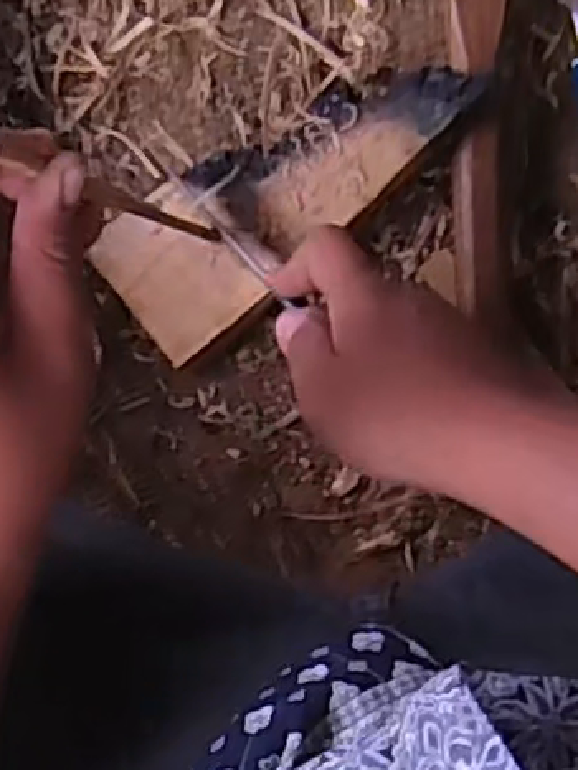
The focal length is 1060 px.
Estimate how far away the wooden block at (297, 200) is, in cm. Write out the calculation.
Edges: (141, 327), (472, 73)
True size ≈ 20.7 cm
Size in pixels = √((472 − 141)² + (327 − 73)²) = 417 px
Depth = focal length × true size / size in pixels = 1060 × 20.7 / 417 = 52.6 cm
